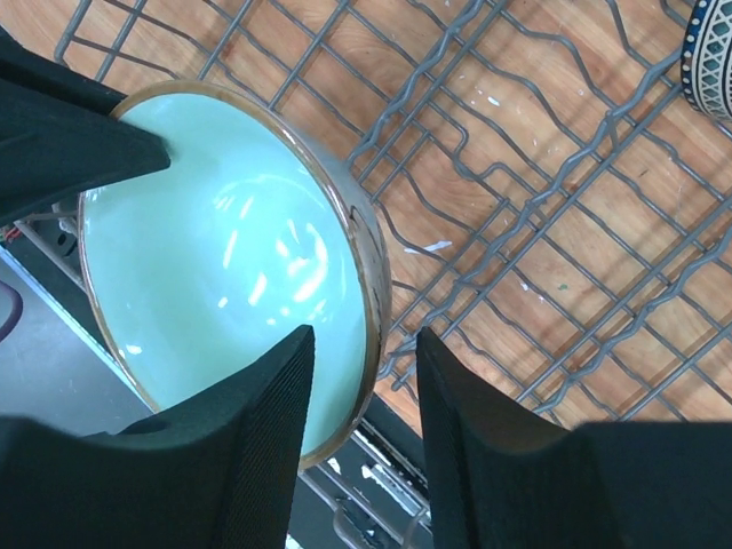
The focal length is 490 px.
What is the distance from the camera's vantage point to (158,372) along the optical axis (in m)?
0.18

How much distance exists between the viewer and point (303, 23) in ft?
1.12

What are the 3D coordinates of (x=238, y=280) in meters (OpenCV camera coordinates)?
(-0.046, 0.002, 0.182)

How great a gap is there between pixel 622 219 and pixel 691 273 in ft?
0.18

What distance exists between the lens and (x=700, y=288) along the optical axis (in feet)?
1.00

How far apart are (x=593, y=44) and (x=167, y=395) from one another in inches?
12.04

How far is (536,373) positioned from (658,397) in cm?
7.8

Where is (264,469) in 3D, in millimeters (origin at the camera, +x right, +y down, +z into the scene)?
(-18, 35, 90)

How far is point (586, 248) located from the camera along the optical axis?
320mm

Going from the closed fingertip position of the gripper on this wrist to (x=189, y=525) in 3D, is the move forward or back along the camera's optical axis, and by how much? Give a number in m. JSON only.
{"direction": "back", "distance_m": 0.089}

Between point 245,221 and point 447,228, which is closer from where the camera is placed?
point 245,221

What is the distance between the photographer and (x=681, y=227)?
0.30 metres

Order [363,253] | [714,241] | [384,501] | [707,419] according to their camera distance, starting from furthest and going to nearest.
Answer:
[384,501] → [707,419] → [714,241] → [363,253]

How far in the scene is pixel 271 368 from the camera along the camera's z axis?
0.348 feet

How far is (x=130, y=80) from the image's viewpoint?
0.39m

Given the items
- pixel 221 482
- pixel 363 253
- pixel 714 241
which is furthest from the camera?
pixel 714 241

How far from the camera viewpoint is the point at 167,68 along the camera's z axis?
376 mm

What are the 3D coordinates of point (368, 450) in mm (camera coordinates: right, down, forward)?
(3, 139, 391)

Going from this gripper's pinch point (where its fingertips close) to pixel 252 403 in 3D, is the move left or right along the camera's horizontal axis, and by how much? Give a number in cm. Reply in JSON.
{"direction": "left", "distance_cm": 1.9}

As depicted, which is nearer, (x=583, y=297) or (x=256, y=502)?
(x=256, y=502)

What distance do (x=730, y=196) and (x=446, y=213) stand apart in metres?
0.17

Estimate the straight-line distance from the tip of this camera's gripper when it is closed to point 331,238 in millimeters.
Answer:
32

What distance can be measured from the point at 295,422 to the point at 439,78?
0.871ft

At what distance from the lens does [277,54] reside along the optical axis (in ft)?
1.15

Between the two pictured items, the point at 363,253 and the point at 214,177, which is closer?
the point at 363,253

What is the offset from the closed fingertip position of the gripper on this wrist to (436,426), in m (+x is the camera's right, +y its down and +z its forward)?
(0.013, 0.009, -0.061)

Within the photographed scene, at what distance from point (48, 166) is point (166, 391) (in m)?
0.08
